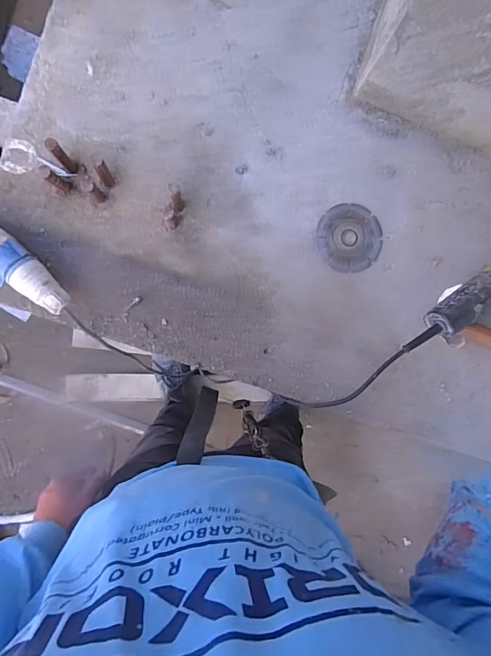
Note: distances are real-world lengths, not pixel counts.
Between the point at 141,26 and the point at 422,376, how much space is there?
679mm

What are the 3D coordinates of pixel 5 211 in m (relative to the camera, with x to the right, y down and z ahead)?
(-0.350, -0.172, 0.607)

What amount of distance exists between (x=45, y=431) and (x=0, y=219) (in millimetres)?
963

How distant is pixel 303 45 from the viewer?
0.598 m

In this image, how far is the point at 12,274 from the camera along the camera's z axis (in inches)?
22.22

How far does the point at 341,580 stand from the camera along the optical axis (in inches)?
10.24

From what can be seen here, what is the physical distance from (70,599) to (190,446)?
26.4 centimetres

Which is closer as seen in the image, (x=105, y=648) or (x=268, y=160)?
(x=105, y=648)

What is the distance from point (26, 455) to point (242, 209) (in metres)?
1.203

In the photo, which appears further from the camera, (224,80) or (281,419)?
(281,419)

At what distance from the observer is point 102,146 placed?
601 mm

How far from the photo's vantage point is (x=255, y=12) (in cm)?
59.3

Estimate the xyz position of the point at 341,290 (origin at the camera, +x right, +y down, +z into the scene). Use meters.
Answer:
(0.152, -0.060, 0.632)

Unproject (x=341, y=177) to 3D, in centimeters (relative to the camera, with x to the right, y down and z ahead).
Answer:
(15.0, -23.4, 61.6)

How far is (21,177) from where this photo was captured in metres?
0.606

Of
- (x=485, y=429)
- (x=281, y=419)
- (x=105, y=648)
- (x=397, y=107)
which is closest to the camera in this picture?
(x=105, y=648)

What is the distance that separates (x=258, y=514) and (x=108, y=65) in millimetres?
634

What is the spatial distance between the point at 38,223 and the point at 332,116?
471 millimetres

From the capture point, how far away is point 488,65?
44.2 centimetres

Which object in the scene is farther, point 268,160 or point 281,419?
point 281,419

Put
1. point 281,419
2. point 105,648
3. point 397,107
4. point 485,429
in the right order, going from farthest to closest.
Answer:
point 281,419, point 485,429, point 397,107, point 105,648

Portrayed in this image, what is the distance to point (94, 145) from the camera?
0.601 metres

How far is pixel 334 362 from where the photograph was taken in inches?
25.09
